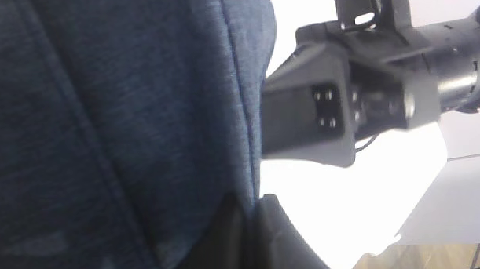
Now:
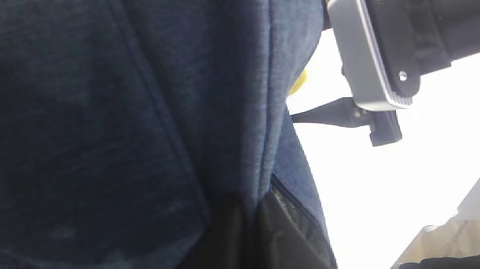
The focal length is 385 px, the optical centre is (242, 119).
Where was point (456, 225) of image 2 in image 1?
[399, 250]
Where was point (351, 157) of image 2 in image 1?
[296, 183]
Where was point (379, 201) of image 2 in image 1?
[322, 226]
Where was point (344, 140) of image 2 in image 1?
[290, 166]
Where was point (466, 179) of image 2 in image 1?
[404, 205]
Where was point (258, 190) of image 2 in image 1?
moved
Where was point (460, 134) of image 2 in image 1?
[399, 161]
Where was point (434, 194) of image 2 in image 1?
[375, 220]
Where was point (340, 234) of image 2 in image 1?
hidden
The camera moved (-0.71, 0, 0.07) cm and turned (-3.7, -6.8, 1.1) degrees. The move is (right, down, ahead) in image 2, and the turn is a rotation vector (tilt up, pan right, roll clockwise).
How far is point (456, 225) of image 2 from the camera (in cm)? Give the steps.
Same point in image 1: (399, 250)
Lens distortion: small
Without the rotation = (399, 250) rotated by (3.7, 6.8, -1.1) degrees = (454, 226)
Parallax in x = 454 - 456 = -2 px, too small to triangulate
Depth by eye ≈ 211.6 cm
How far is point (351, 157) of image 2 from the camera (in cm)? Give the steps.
Same point in image 1: (296, 183)
Lens distortion: small
Without the rotation = (296, 183) rotated by (3.7, 6.8, -1.1) degrees = (344, 157)
Parallax in x = 344 - 351 = -7 px, too small to triangulate
Depth by eye ≈ 41.7 cm
